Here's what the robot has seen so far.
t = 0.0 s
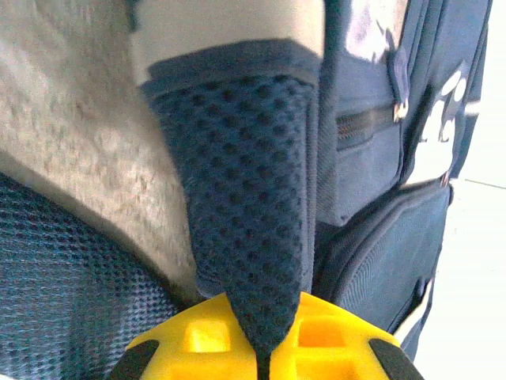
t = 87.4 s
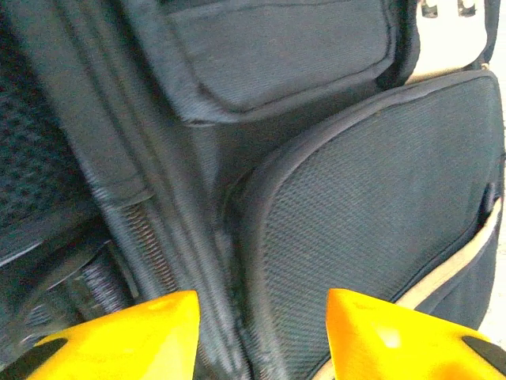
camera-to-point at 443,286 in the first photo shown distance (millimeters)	723
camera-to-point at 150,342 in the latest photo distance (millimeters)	63
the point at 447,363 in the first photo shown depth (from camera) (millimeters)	664
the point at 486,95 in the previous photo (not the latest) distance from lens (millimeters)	508
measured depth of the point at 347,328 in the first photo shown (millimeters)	66
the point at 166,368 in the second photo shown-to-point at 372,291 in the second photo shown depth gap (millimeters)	93
